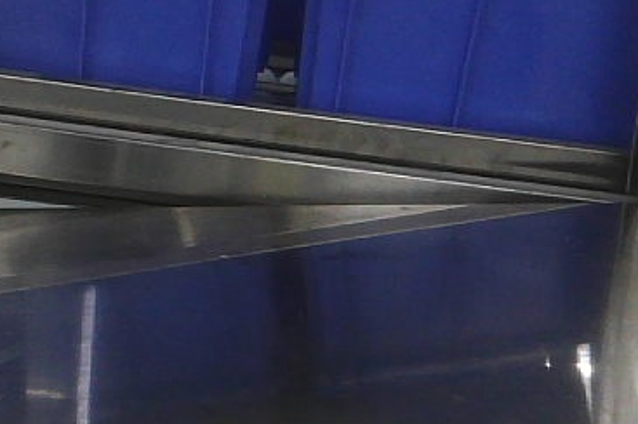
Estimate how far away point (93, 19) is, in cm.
69.3
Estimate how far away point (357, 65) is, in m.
0.701
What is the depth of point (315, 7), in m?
0.703
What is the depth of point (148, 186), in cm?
66.2
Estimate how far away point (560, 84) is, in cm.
70.2
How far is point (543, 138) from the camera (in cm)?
71.7
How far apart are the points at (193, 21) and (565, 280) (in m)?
0.391
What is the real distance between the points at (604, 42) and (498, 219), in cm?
16.4
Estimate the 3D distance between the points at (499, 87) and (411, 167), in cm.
10.1
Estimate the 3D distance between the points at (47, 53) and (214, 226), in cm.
20.5
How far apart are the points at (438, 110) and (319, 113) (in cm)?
10.0
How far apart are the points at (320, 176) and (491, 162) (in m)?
0.142
